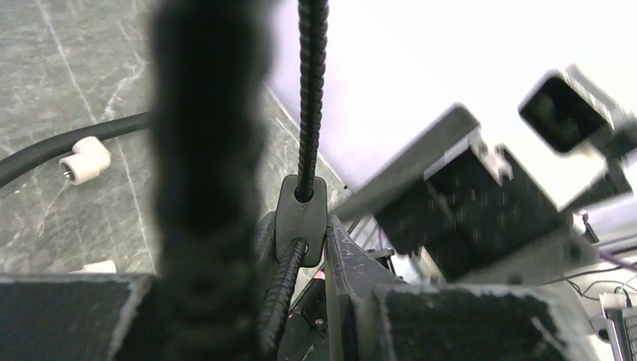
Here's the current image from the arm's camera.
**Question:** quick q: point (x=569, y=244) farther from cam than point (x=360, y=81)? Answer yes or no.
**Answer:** No

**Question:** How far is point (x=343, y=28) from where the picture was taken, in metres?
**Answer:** Roughly 0.701 metres

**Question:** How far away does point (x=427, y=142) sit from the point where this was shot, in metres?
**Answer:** Roughly 0.201 metres

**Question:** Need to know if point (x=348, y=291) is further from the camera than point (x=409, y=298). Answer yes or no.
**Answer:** Yes

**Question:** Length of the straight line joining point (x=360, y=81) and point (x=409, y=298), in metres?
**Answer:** Roughly 0.745 metres

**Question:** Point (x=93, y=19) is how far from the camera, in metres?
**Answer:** Roughly 0.568 metres

